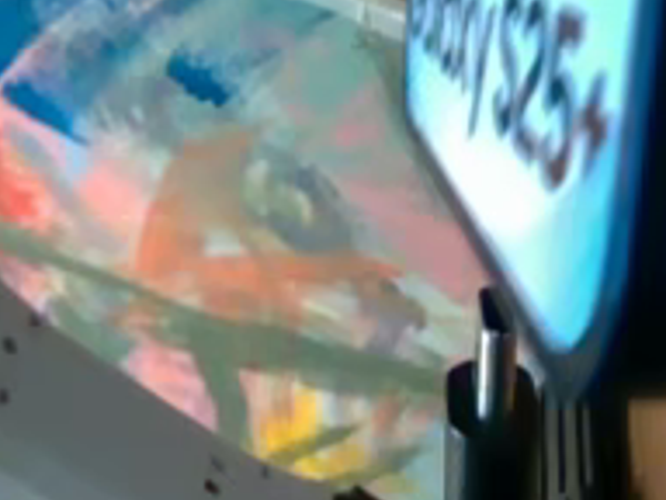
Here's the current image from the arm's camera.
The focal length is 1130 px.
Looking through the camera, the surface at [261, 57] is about 100 centimeters away.
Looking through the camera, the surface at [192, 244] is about 116 centimeters away.
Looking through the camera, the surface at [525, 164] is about 6 centimeters away.
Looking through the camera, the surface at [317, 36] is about 97 centimeters away.
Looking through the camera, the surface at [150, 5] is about 98 centimeters away.
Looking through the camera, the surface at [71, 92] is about 105 centimeters away.
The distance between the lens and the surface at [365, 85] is 100 centimeters.
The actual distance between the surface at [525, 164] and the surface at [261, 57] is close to 95 centimeters.
